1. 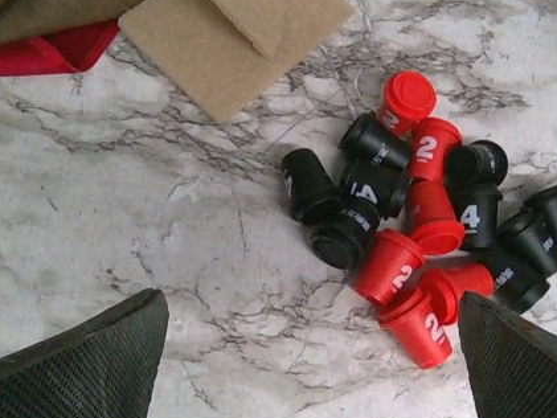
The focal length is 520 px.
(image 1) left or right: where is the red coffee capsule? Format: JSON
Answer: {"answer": "right"}
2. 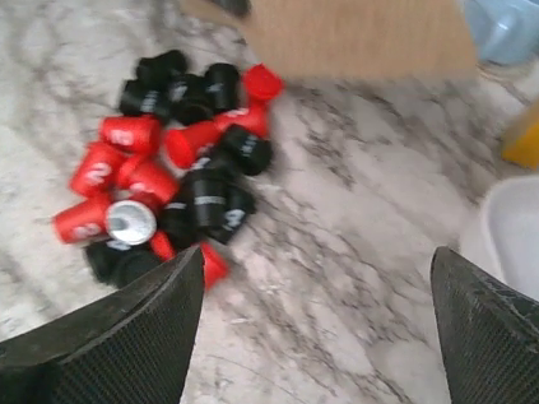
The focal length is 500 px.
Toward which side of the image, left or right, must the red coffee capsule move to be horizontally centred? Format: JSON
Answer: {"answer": "right"}
